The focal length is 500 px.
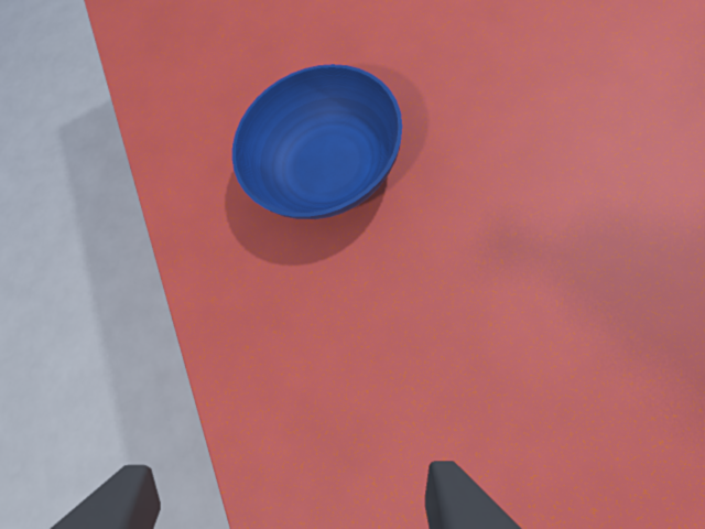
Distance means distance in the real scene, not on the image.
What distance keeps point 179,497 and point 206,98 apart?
0.850 metres

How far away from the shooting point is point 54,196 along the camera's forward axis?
136.0 cm

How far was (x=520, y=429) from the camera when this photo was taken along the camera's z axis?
11.86 inches

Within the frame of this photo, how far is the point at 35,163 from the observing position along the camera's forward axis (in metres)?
1.421

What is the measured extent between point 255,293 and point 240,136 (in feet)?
0.398

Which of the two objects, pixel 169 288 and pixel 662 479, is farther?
pixel 169 288

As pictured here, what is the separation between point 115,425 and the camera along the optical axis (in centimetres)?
108.2

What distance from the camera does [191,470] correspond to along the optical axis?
101.0 centimetres

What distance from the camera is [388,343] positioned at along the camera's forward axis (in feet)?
1.109

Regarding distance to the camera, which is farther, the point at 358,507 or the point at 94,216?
the point at 94,216

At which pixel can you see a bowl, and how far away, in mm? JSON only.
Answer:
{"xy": [317, 141], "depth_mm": 405}

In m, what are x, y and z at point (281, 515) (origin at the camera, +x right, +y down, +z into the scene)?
(-0.045, 0.159, 0.316)

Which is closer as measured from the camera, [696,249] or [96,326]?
[696,249]

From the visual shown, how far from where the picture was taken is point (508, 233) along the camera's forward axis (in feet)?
1.133

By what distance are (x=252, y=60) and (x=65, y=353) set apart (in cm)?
101.0

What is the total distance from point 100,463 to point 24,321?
435 mm

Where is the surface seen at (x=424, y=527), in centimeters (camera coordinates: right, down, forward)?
(4.3, 15.6, 29.5)

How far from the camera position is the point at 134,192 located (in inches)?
51.15
